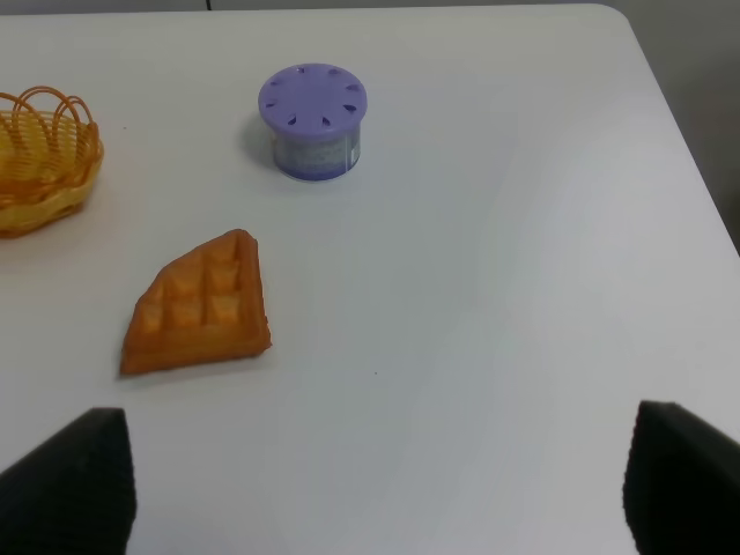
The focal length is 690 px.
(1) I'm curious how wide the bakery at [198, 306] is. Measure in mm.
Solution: It measures about 74 mm.
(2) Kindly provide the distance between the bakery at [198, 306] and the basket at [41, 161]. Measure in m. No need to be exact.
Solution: It's about 0.19 m.
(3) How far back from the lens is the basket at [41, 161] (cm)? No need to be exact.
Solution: Depth: 50 cm.
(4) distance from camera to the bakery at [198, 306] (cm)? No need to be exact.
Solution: Maybe 41 cm.
